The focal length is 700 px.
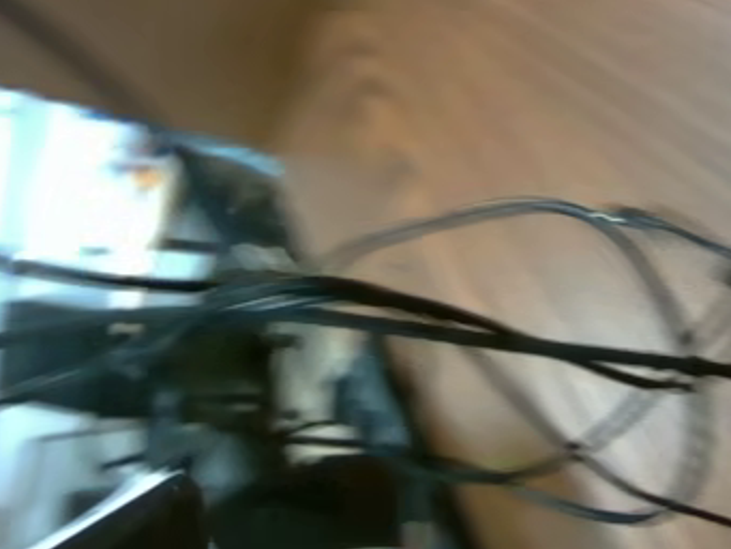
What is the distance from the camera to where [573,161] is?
1.209ft

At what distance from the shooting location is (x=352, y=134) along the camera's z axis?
0.61m

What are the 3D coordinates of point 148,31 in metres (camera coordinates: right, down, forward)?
(-0.229, -0.263, 0.791)

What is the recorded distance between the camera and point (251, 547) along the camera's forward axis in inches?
15.70

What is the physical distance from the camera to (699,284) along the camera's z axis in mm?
291

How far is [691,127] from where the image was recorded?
0.30m

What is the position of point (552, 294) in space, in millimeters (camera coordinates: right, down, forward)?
(103, 11, 374)

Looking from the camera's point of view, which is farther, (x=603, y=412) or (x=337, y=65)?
(x=337, y=65)

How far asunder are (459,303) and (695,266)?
179mm

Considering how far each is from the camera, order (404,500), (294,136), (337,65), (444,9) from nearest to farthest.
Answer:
(404,500) → (444,9) → (337,65) → (294,136)

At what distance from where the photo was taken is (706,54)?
11.70 inches

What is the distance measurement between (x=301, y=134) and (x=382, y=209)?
196 mm

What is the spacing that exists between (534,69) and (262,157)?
45.8 centimetres

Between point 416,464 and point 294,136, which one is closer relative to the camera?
point 416,464

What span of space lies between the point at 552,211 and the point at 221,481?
0.767 feet

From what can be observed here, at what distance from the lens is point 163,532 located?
8.8 cm

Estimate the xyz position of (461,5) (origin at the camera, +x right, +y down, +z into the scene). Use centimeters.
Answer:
(6.8, -18.8, 47.7)

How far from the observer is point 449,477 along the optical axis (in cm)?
44.5

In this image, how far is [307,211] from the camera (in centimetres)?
67.5

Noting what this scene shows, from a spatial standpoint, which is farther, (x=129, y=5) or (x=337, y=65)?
(x=129, y=5)

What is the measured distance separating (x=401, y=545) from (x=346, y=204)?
0.29 metres

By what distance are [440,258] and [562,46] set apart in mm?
162

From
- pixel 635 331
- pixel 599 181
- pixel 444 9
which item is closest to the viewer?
pixel 635 331
